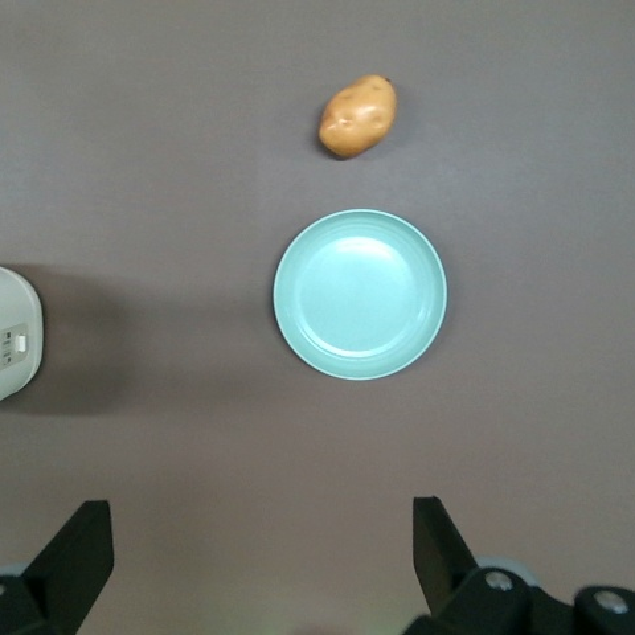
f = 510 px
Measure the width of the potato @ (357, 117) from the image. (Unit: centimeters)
Approximately 9.3 centimeters
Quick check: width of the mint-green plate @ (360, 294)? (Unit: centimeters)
Approximately 20.1 centimeters
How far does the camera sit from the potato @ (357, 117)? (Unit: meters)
Approximately 0.528 meters
